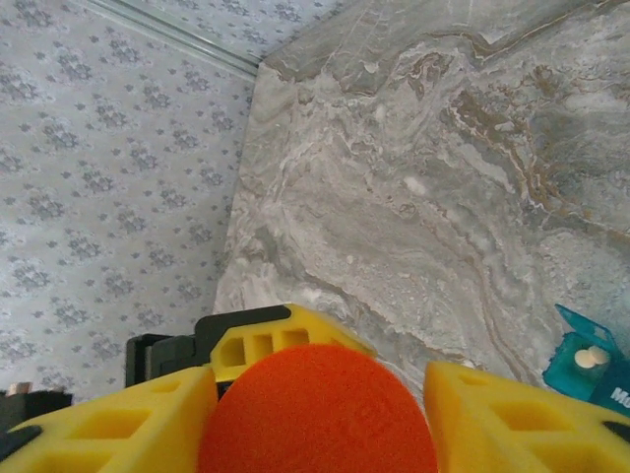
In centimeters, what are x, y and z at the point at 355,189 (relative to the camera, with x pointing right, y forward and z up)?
(4.7, 45.6, 5.6)

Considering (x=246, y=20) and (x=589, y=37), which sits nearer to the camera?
(x=589, y=37)

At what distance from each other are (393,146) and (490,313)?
8.04 inches

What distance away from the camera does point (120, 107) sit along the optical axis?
26.31 inches

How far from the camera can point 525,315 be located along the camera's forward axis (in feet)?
0.92

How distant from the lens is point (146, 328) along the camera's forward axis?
2.363 ft

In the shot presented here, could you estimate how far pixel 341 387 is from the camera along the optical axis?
0.256 ft

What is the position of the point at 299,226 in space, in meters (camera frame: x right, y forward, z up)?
(-0.023, 0.539, 0.015)

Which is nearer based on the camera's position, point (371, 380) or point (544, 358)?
point (371, 380)

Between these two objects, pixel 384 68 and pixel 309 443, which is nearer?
pixel 309 443

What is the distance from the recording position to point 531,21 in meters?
0.31

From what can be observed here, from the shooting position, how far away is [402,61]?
1.404 feet

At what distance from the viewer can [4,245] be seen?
1.938 ft

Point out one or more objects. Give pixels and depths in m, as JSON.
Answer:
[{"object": "white pill", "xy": [588, 358], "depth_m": 0.238}, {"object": "containers", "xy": [570, 372], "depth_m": 0.240}]

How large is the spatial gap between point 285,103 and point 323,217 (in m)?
0.24

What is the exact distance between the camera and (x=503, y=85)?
324mm

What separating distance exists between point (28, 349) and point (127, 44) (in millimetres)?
538

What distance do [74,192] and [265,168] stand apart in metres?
0.32
